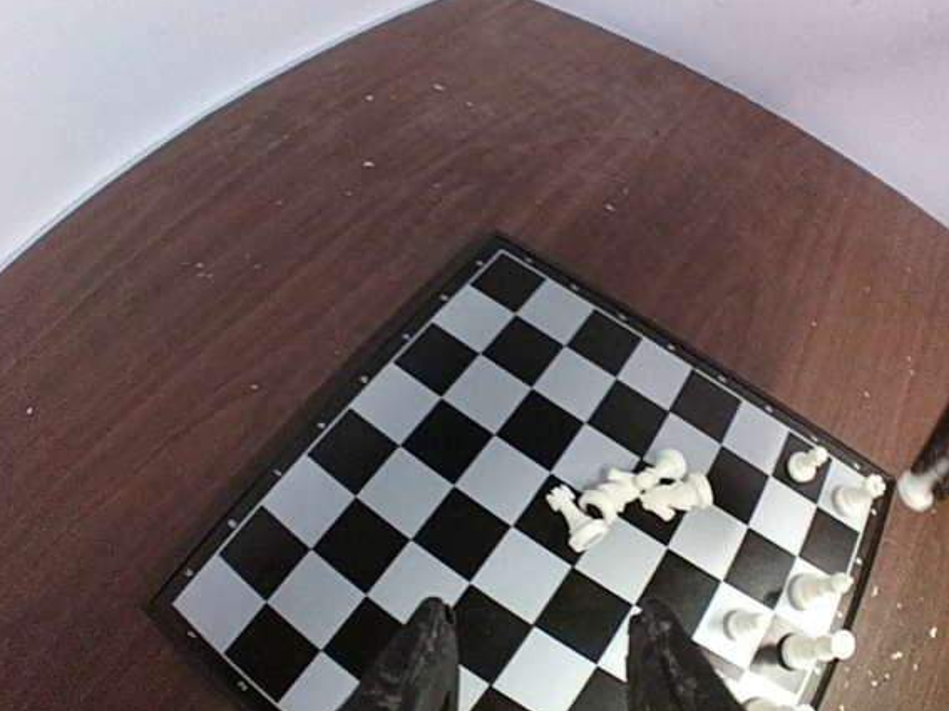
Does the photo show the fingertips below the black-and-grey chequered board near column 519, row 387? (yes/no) yes
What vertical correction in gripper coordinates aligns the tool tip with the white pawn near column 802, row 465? 85 millimeters down
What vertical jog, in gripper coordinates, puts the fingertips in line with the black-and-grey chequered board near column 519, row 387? 53 millimeters down
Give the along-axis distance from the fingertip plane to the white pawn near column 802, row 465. 151 millimeters
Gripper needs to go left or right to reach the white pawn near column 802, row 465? right
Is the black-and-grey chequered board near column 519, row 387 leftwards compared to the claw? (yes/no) yes
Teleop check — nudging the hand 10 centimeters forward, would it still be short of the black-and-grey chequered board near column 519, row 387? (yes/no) yes
